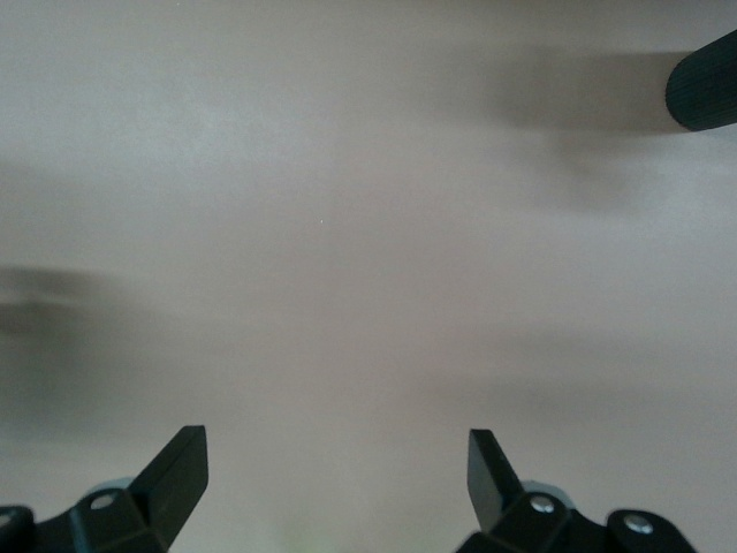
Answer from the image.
From where this photo was taken, how far away is the spot at column 462, row 402 in inches? No need to be exact. Reply in plain English. -> Close to 24 inches.
Q: distance between the spot at column 71, row 315 and the spot at column 462, row 402 in inches? No need to be exact. Reply in plain English. -> Somewhere around 22 inches.
How far is it from the spot at column 241, row 363 over to the spot at column 516, row 427 in inches? No need to be exact. Reply in plain English. -> My estimate is 16 inches.
What is the distance between the camera and the spot at column 516, row 427 in inches? No need to be exact. Reply in plain English. -> Roughly 24 inches.
how far away is the spot at column 157, row 105 from the camera in this shot
(Unit: inches) No need to be exact. Reply in plain English. -> Close to 22 inches.
How far is the spot at column 361, row 484 away from the spot at column 157, row 105 in inches? No need to be exact. Reply in plain English. -> Somewhere around 23 inches.
